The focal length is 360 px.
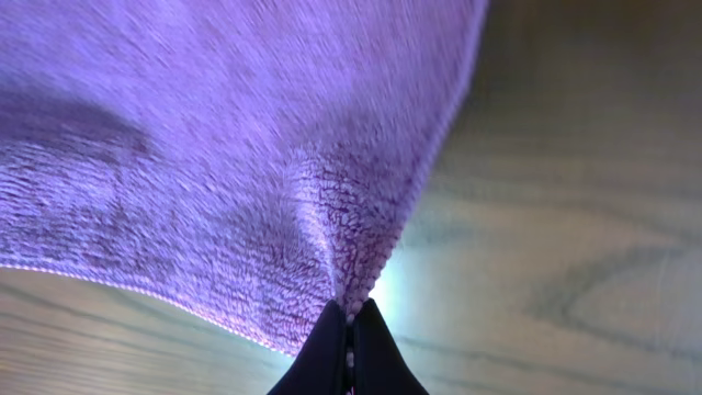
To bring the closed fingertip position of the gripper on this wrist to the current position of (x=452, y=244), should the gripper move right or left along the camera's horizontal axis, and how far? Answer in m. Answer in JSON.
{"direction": "right", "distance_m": 0.045}

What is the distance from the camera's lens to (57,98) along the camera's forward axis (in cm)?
15.4

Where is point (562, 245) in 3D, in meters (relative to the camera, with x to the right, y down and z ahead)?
(0.087, 0.020, 0.144)

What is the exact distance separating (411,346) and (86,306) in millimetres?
188

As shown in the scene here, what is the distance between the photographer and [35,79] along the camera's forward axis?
0.499ft

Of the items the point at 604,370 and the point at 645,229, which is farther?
the point at 604,370

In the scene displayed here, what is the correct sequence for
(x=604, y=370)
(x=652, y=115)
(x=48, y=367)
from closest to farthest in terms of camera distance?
(x=652, y=115) → (x=604, y=370) → (x=48, y=367)

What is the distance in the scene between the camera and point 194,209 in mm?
159

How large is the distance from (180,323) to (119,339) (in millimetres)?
48

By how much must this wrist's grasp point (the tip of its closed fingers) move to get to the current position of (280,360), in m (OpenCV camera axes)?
(-0.036, 0.054, 0.097)

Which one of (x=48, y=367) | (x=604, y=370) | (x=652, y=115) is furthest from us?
(x=48, y=367)

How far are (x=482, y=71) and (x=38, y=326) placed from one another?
28.8cm

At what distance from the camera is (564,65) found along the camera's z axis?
4.89 inches

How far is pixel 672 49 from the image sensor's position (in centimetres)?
11.7

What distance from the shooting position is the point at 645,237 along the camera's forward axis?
0.137 metres

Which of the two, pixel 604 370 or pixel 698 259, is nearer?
pixel 698 259

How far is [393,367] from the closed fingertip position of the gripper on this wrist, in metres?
0.036

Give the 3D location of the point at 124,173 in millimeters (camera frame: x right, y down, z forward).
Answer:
(-100, -10, 159)

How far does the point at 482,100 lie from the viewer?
0.435 feet

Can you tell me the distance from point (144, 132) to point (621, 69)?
0.186 meters

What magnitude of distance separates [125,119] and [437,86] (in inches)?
5.16

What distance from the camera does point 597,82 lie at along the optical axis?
0.124 m

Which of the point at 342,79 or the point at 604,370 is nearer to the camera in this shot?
the point at 342,79

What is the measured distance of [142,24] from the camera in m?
0.137

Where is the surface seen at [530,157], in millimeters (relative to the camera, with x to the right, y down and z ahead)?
(70, -15, 136)

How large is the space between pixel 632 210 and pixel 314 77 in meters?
0.131

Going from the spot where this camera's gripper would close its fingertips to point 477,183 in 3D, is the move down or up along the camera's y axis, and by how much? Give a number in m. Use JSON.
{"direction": "up", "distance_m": 0.040}
